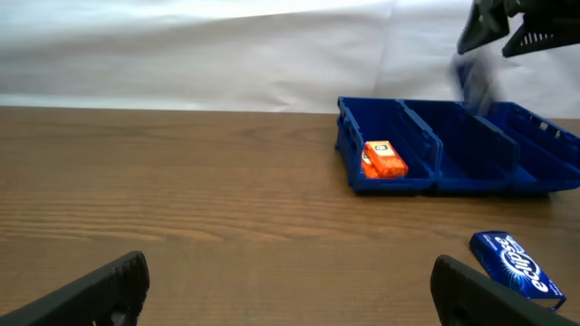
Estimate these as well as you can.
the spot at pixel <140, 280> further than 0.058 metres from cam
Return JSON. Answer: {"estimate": true}
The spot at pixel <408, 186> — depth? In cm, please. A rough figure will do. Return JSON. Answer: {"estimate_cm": 37}
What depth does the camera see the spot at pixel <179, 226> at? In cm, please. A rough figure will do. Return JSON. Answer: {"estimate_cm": 33}
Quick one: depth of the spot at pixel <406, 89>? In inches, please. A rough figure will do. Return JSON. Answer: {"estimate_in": 23}
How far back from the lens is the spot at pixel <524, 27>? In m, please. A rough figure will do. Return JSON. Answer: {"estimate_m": 0.27}
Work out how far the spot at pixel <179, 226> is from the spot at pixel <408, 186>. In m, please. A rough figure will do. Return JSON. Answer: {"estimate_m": 0.28}
